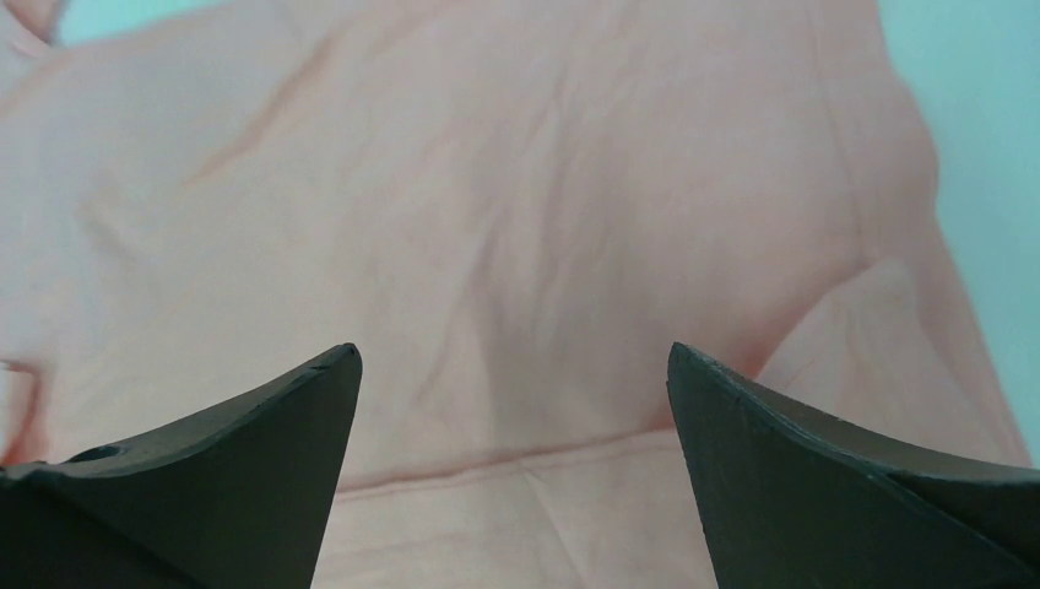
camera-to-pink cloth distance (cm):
21
